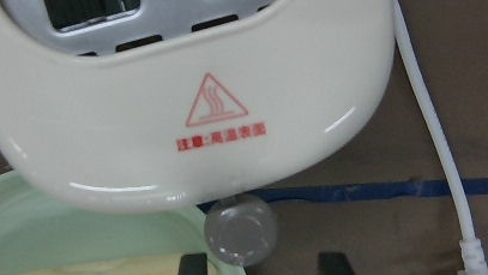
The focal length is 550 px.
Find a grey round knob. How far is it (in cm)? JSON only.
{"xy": [240, 232], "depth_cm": 18.1}
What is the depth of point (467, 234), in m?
0.318
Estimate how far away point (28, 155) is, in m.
0.158
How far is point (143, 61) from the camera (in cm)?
15.4
